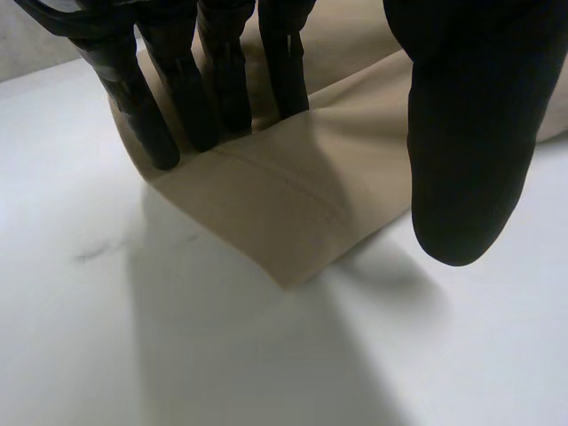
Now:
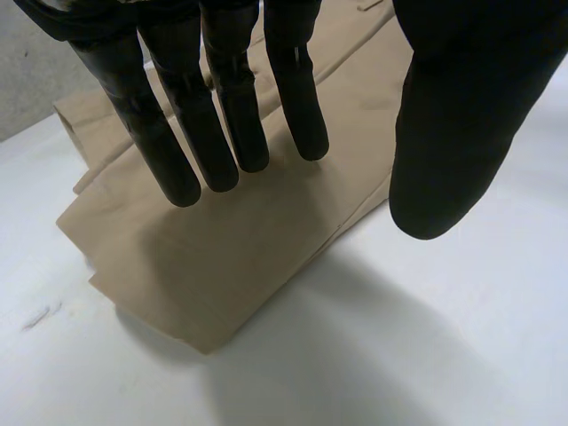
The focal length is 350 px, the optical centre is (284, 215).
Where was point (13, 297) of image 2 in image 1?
[72, 216]
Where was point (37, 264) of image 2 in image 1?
[106, 185]
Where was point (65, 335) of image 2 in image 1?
[124, 285]
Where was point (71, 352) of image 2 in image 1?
[128, 311]
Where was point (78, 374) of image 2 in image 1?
[132, 346]
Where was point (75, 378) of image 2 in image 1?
[128, 350]
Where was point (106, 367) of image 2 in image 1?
[171, 349]
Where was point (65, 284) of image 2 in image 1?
[134, 218]
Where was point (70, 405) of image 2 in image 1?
[115, 386]
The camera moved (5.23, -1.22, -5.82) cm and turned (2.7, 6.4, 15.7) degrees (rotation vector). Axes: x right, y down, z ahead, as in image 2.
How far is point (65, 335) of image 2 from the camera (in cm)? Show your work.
In image 1: (124, 285)
Lens distortion: small
Corrected for the turn = (124, 285) rotated by (-2.7, -6.4, -15.7) degrees = (102, 356)
Shift in x = 102 − 65 = 37 px
Pixels from centre = 102 − 284 = -182 px
Depth = (focal length × move right − pixels from centre × move ahead) / shift = (350 × 5.23 − (-182) × (-5.82)) / 37 = (1830.5 − 1059.24) / 37 = 771.26 / 37 = 20.8 cm
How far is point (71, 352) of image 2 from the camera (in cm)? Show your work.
In image 1: (128, 311)
Lens distortion: small
Corrected for the turn = (128, 311) rotated by (-2.7, -6.4, -15.7) degrees = (113, 382)
Shift in x = 113 − 71 = 42 px
Pixels from centre = 113 − 284 = -171 px
Depth = (focal length × move right − pixels from centre × move ahead) / shift = (350 × 5.23 − (-171) × (-5.82)) / 42 = (1830.5 − 995.22) / 42 = 835.28 / 42 = 19.9 cm
